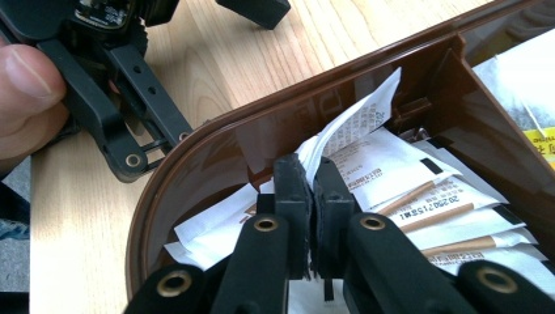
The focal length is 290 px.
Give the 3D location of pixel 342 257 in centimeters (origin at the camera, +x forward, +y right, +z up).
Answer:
(7.6, 1.7, -2.7)

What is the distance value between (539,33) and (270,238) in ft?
0.387

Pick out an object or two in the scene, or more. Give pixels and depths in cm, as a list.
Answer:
- tray wall (216, 149): 10.5 cm
- white printed slip (356, 121): 9.2 cm

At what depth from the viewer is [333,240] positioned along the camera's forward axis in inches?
2.98

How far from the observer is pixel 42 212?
0.178 m

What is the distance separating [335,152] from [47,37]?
10.9cm

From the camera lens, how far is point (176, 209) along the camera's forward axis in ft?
0.347

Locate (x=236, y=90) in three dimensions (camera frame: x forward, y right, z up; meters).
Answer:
(0.181, -0.026, 0.042)

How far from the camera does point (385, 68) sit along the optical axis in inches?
3.87

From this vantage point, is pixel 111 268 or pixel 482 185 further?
pixel 111 268

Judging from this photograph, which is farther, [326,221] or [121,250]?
[121,250]

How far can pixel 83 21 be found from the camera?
106 mm

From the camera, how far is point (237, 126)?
9.9 cm

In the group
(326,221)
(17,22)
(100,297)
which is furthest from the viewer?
(100,297)

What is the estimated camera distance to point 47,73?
96mm

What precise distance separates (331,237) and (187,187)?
5.9 centimetres

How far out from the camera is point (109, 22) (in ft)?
0.364
